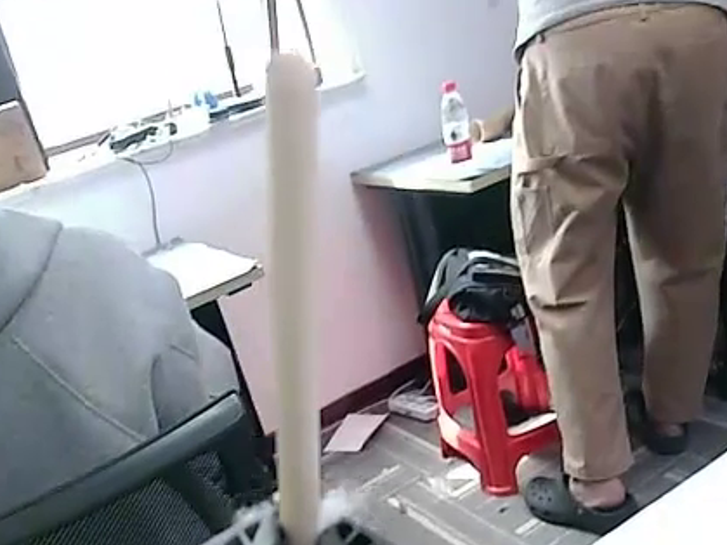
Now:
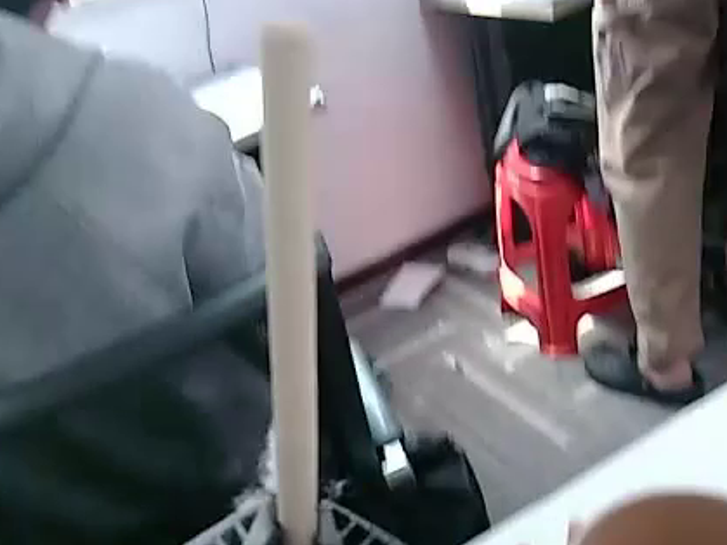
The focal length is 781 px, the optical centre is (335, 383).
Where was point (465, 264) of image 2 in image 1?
[406, 413]
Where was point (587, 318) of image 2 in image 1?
[524, 455]
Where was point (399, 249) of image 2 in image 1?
[342, 401]
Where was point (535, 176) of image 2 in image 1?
[465, 327]
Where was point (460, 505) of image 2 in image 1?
out of view
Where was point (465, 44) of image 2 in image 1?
[395, 215]
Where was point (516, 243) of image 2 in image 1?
[452, 391]
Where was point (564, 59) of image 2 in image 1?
[485, 230]
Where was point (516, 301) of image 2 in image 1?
[455, 441]
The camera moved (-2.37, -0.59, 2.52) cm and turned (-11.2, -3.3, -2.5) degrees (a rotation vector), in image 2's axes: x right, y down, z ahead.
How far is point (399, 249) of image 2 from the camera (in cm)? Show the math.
In image 1: (342, 401)
Lens distortion: small
Corrected for the turn = (342, 401) rotated by (11.2, 3.3, 2.5) degrees = (390, 248)
Parallax in x = 390 − 399 = -9 px, too small to triangulate
Depth by eye ≈ 243.7 cm
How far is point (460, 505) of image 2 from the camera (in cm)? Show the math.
In image 1: out of view, so can't triangulate
Depth by eye ≈ 89.4 cm
